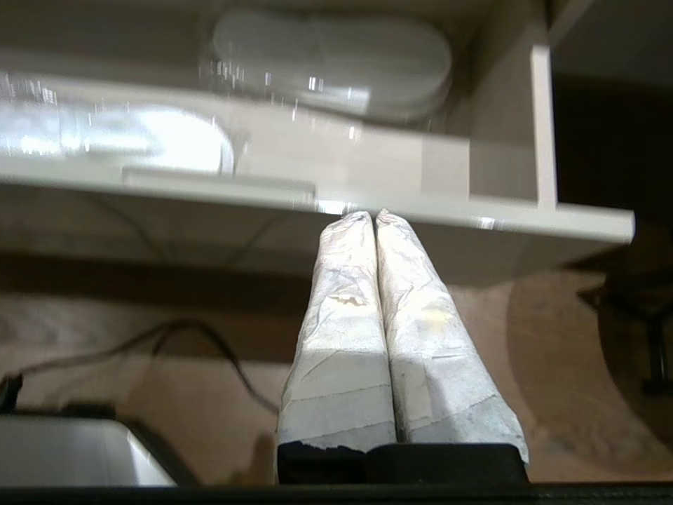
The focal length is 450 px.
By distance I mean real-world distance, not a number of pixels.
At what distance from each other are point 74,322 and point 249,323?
32.0 centimetres

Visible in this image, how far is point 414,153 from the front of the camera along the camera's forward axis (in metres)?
0.529

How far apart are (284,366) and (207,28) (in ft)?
1.856

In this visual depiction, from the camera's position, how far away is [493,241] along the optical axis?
1.119 feet

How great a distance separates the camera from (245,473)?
0.777 meters

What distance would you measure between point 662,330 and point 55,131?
1.051 meters

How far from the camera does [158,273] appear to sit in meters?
0.862

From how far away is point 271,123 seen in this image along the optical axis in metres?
0.523

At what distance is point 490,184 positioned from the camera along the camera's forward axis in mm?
464

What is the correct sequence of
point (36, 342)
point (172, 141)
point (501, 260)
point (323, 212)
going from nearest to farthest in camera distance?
point (323, 212)
point (501, 260)
point (172, 141)
point (36, 342)

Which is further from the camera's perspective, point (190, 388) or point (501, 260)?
point (190, 388)

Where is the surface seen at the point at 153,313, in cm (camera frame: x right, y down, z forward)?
(-34.2, 11.5, 83.3)

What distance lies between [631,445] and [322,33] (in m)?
0.905

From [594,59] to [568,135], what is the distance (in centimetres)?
48.5

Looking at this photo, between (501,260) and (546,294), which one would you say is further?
(546,294)

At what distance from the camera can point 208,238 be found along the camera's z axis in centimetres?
38.8

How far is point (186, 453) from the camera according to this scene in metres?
0.778

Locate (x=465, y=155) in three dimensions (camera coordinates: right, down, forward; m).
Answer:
(0.153, -0.115, 0.534)

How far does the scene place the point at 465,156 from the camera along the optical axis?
0.534m

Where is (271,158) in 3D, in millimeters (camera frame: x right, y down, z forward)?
(-74, -107, 511)

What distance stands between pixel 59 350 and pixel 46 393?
0.246 feet

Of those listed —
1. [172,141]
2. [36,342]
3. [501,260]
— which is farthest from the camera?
[36,342]

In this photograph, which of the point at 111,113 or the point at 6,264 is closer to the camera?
the point at 111,113
